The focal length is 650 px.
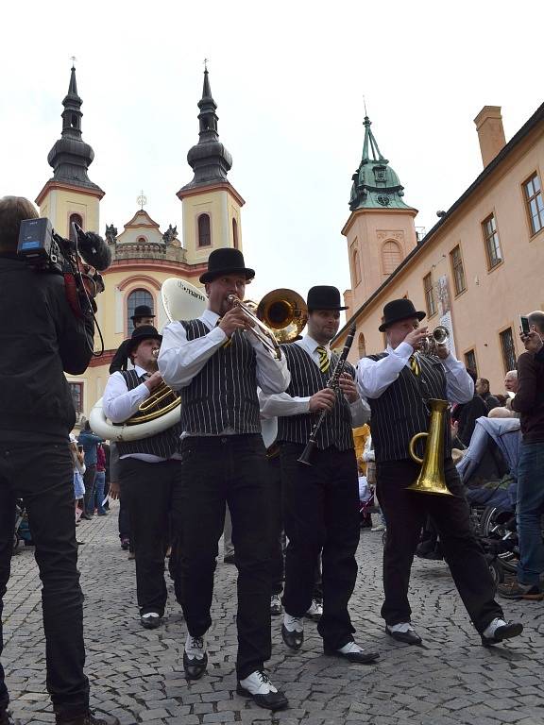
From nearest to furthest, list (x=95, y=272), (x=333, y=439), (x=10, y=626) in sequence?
(x=95, y=272) < (x=333, y=439) < (x=10, y=626)

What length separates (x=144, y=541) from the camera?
16.1ft

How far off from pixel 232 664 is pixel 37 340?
2129mm

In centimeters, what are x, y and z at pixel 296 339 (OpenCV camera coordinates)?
(20, -20, 544)

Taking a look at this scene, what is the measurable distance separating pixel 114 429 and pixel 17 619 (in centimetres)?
167

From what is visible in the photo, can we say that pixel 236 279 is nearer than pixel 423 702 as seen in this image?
No

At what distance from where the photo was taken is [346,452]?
4.01 metres

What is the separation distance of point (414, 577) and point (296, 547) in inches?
114

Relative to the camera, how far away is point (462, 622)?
14.5 feet

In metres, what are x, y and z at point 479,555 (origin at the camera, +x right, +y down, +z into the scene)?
(1.26, 1.17, 3.92)

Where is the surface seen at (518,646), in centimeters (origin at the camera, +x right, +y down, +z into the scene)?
(144, 166, 379)

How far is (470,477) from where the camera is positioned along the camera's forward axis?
19.4 feet

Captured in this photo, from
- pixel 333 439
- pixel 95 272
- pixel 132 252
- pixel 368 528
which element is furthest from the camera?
pixel 132 252

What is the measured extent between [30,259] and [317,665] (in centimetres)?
261

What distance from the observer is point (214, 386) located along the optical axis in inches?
139

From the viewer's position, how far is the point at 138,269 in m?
41.7

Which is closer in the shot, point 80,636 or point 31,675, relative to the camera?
point 80,636

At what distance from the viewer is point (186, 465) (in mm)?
3508

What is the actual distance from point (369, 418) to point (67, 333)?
2.22 m

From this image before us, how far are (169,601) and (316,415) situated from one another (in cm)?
249

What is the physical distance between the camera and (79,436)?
47.2 ft

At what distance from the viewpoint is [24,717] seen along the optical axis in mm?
2916

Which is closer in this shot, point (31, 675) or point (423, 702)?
point (423, 702)
